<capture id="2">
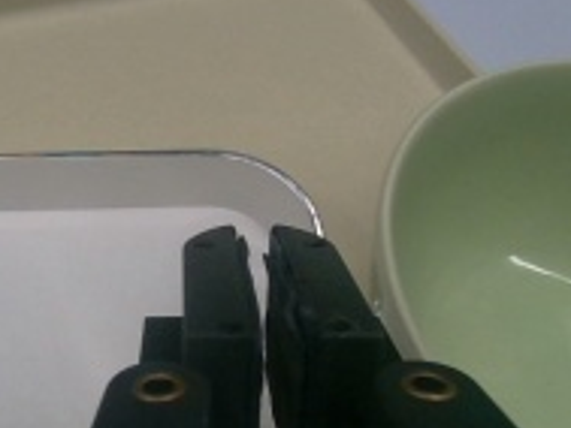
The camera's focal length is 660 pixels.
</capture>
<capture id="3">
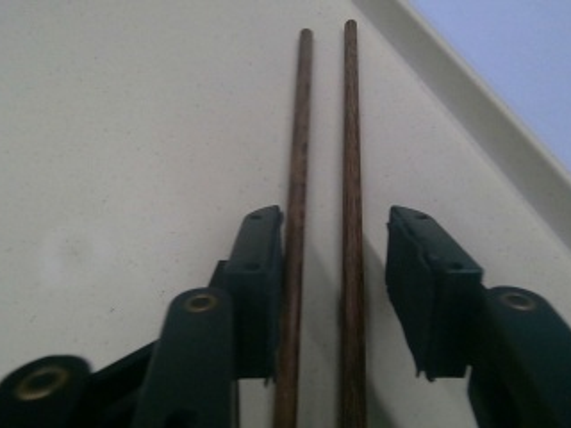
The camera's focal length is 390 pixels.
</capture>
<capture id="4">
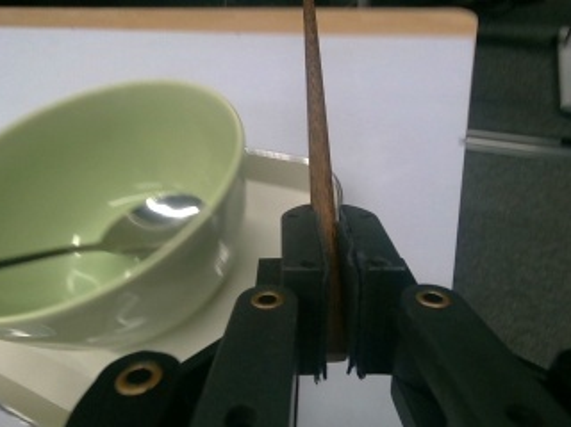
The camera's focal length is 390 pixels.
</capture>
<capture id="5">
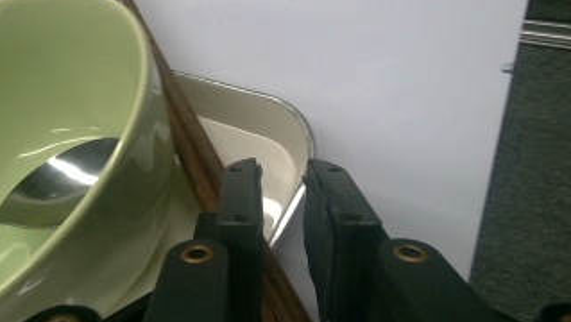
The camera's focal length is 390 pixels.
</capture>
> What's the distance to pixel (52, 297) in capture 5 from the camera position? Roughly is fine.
Its depth is about 81 mm.
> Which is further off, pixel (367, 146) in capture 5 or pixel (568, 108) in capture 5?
Pixel (568, 108) in capture 5 is further away.
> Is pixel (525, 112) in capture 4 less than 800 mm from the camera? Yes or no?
no
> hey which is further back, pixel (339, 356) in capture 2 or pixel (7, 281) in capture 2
Farther: pixel (7, 281) in capture 2
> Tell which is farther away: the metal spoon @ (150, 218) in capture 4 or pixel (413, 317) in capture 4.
The metal spoon @ (150, 218) in capture 4 lies farther out.
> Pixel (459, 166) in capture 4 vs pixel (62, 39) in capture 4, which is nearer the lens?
Pixel (459, 166) in capture 4 is nearer.
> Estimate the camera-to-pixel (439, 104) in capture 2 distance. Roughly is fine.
The depth is 155 mm.
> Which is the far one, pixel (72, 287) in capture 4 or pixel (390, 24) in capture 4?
Pixel (390, 24) in capture 4 sits farther back.
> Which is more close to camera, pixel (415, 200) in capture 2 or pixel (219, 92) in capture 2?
Pretty sure it's pixel (415, 200) in capture 2.
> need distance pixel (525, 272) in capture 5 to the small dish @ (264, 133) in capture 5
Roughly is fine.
Somewhere around 776 mm.
